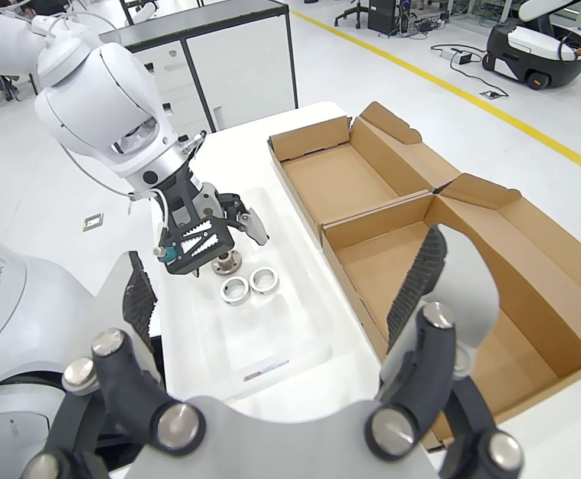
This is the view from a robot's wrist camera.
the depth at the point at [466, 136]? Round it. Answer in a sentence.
The point at [466, 136] has a depth from the camera of 179 centimetres.

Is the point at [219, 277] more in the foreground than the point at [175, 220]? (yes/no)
No

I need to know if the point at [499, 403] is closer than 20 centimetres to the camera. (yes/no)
No

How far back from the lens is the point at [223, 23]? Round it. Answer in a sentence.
The point at [223, 23] is at a depth of 90 centimetres.

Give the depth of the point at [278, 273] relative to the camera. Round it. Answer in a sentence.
The depth of the point at [278, 273] is 51 centimetres.

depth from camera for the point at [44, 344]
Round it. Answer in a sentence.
In camera coordinates, the point at [44, 344] has a depth of 37 centimetres.

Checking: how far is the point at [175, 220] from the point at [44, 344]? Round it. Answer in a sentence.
The vector from the point at [175, 220] to the point at [44, 344] has a length of 26 centimetres.

